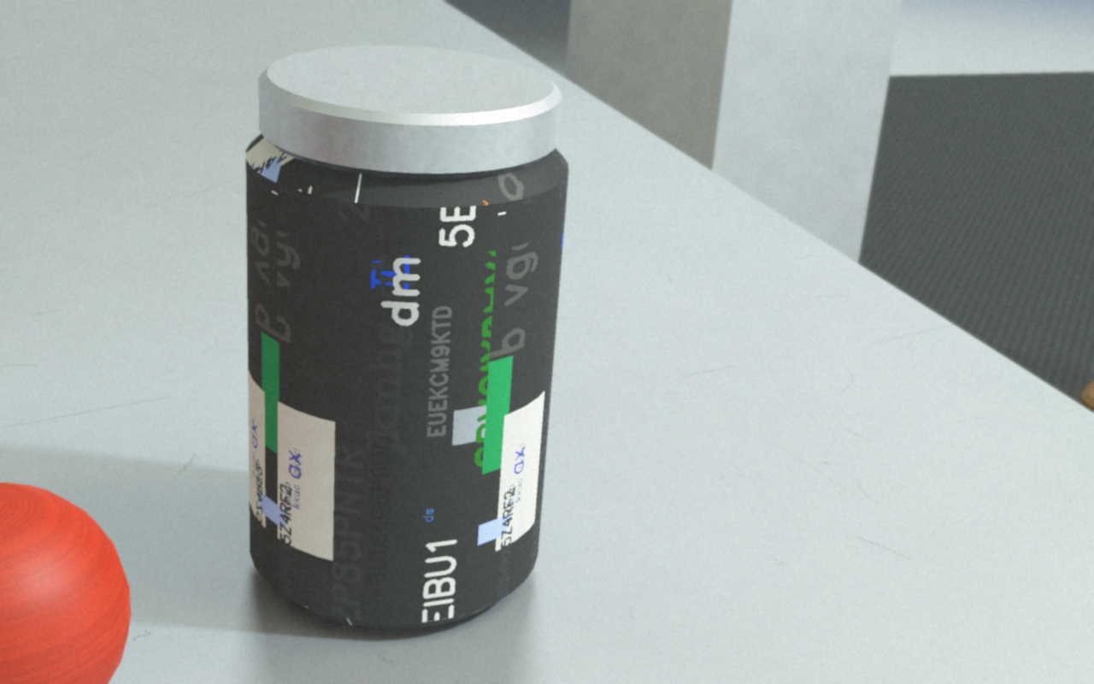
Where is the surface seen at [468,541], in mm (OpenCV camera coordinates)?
(-20, 50, 366)

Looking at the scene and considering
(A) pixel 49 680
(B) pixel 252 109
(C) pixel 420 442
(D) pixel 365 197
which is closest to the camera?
(A) pixel 49 680

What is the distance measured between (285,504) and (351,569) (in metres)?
0.02

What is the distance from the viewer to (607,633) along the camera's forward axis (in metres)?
0.38

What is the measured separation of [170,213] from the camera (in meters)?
0.66

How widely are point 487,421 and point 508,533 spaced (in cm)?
3.7

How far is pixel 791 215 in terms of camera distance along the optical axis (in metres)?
2.52

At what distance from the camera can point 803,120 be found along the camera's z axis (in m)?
2.46

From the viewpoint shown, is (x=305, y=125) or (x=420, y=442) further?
(x=420, y=442)

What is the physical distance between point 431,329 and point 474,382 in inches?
0.74

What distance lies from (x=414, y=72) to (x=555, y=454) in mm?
157

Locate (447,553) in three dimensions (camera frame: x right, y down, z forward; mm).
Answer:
(-25, 53, 364)

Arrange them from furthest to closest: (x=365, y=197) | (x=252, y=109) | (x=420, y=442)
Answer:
(x=252, y=109) > (x=420, y=442) > (x=365, y=197)

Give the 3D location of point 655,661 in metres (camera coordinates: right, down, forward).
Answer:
(0.028, 0.081, 0.372)

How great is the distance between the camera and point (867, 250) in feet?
11.65

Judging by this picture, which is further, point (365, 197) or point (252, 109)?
point (252, 109)

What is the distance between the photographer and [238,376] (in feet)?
1.67

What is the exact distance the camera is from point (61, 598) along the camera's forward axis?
0.993 feet

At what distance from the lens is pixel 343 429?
348 millimetres

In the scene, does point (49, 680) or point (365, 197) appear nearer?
point (49, 680)

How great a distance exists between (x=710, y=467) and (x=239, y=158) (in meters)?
0.37

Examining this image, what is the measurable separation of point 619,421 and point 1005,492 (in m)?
0.13

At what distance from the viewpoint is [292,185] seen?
332 millimetres
